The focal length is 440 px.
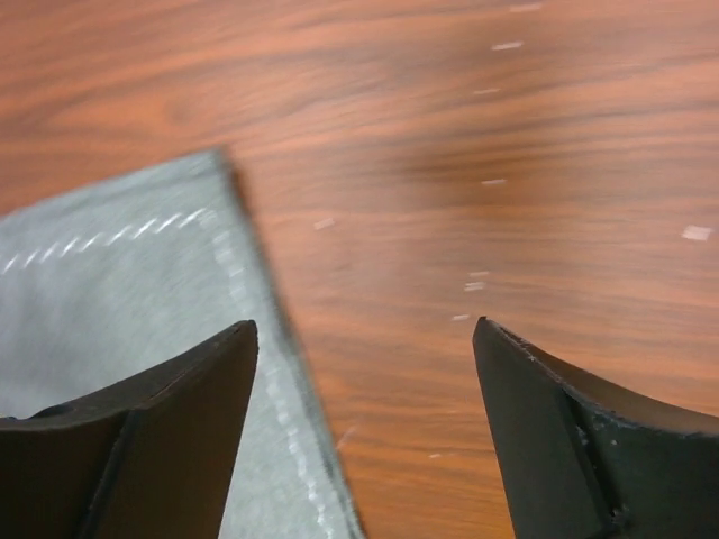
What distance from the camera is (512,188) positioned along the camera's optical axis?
19.6 centimetres

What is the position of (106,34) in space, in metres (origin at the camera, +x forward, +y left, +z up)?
(0.224, 0.134, 0.124)

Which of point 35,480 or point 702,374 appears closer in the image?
point 35,480

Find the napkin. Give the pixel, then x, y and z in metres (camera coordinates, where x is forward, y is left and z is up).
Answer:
(124, 292), at (0.290, 0.162, -0.011)

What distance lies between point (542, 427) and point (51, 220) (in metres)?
0.318

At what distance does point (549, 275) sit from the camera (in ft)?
0.678

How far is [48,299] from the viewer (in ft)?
1.036

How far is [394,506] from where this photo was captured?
296 mm

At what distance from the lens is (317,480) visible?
30.5 centimetres

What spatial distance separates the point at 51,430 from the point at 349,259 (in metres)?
0.184

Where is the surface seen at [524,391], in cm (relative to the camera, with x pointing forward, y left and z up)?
(10.2, -3.6, -2.7)

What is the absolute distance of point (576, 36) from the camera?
16.8cm

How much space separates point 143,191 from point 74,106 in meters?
0.059

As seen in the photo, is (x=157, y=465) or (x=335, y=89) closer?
(x=157, y=465)

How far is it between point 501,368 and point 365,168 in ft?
0.414

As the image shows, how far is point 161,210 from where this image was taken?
25.5cm

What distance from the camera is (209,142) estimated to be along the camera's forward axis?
230 mm

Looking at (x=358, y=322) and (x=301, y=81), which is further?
(x=358, y=322)
